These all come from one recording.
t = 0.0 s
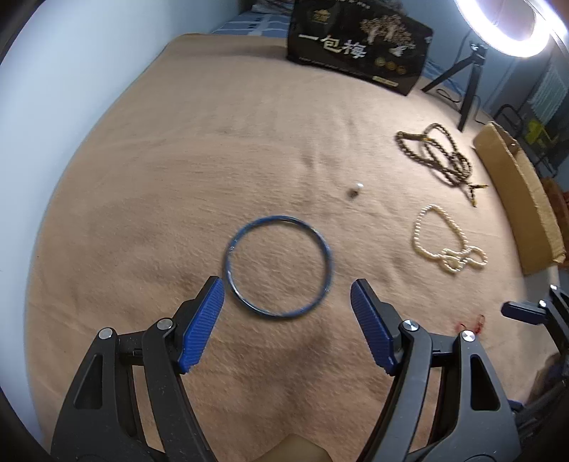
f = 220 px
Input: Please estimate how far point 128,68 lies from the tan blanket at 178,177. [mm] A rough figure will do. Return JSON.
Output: {"answer_mm": 273}
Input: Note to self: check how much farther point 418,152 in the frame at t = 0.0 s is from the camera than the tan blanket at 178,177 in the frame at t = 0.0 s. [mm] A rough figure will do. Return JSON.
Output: {"answer_mm": 60}
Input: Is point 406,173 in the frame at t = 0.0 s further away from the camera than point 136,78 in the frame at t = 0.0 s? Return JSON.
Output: {"answer": false}
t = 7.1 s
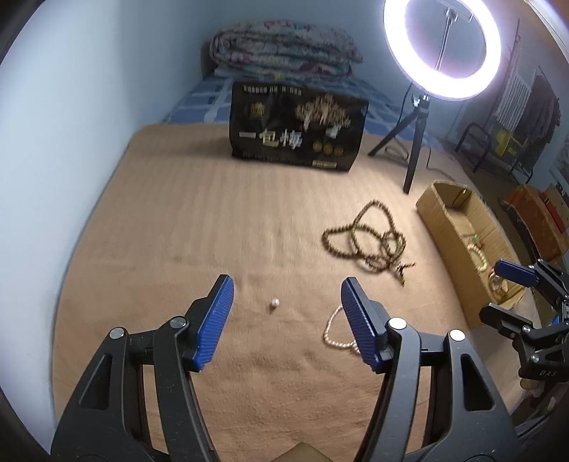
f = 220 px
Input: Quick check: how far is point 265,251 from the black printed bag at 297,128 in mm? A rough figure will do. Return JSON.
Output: {"answer_mm": 222}
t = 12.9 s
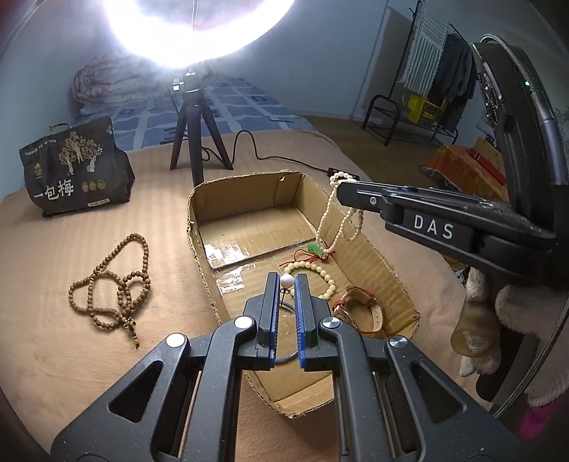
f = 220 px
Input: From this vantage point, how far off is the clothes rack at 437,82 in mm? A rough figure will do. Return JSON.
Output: {"answer_mm": 1385}
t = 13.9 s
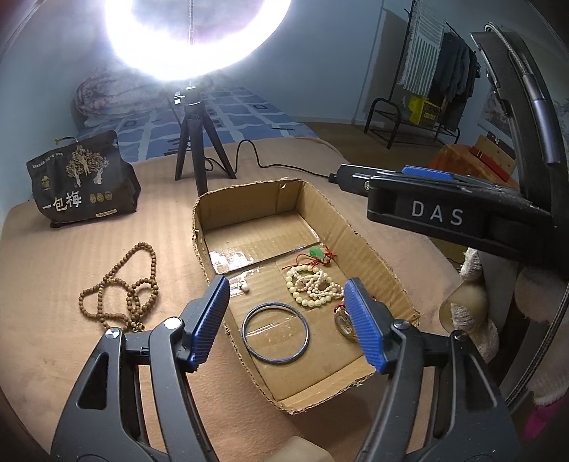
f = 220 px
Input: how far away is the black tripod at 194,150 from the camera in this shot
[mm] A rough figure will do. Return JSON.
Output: {"answer_mm": 301}
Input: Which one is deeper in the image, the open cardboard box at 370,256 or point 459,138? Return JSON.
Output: {"answer": "point 459,138"}
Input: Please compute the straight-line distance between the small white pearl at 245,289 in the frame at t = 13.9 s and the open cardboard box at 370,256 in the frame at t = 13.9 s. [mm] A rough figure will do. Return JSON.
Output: {"answer_mm": 153}
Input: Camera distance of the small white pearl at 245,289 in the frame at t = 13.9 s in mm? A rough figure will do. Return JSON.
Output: {"answer_mm": 247}
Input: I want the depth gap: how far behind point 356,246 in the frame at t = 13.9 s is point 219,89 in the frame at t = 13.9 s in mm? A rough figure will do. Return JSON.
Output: {"answer_mm": 938}
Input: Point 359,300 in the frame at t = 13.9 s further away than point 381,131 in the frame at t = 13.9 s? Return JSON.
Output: {"answer": false}
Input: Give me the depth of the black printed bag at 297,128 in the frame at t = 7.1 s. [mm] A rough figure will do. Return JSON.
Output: {"answer_mm": 355}
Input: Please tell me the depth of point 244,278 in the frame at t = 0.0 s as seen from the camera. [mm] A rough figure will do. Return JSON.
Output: {"answer_mm": 135}
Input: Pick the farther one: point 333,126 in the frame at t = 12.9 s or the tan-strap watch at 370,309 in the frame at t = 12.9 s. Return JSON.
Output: {"answer": "point 333,126 in the frame at t = 12.9 s"}
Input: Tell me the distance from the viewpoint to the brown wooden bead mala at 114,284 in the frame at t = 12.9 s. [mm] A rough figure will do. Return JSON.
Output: {"answer_mm": 201}
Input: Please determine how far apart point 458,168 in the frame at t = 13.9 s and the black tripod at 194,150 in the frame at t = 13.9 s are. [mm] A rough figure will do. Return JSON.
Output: {"answer_mm": 1595}
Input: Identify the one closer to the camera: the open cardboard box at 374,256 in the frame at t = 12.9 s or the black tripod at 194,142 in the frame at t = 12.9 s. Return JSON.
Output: {"answer": "open cardboard box"}
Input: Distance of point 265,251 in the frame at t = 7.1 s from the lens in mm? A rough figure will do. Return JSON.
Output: {"answer_mm": 274}
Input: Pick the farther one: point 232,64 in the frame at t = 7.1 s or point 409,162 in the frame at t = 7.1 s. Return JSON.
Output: {"answer": "point 232,64 in the frame at t = 7.1 s"}
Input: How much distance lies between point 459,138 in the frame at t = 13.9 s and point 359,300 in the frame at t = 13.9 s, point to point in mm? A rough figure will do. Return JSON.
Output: {"answer_mm": 3237}
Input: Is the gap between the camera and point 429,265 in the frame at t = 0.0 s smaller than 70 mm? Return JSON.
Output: {"answer": false}
